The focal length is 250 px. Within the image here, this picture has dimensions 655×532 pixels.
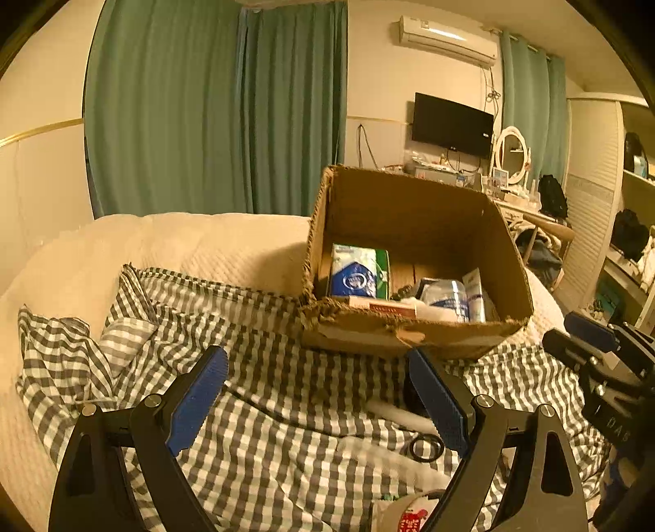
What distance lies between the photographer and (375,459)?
0.697 feet

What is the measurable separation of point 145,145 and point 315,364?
4.267 ft

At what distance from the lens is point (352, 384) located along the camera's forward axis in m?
0.31

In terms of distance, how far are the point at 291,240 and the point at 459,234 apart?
31.1 cm

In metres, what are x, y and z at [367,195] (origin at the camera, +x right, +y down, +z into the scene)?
(0.074, -0.129, 0.364)

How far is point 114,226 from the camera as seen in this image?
56.3 centimetres

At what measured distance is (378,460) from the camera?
21.1 centimetres

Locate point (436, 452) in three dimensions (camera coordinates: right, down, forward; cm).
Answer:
(13.5, 19.6, 21.4)

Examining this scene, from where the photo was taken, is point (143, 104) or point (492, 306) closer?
point (492, 306)

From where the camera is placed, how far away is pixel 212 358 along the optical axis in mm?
99

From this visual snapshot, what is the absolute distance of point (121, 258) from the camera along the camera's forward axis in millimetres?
434

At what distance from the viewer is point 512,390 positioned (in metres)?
0.27

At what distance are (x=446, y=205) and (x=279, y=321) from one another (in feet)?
1.03

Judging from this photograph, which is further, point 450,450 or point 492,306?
point 492,306

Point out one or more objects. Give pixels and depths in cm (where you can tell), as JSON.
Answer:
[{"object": "small black ring", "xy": [426, 448]}, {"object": "red-and-white flat box", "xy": [385, 306], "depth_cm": 25.3}, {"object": "gray-and-white checked cloth", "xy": [266, 393], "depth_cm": 26.3}, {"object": "white tube", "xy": [397, 413], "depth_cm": 25.8}, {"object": "cream bed", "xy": [197, 246], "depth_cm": 48.2}, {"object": "crinkly blue-and-white packet", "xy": [355, 278], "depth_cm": 27.7}]

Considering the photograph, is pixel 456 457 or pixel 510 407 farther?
pixel 510 407

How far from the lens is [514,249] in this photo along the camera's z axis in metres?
0.26

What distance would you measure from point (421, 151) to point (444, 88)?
650 millimetres
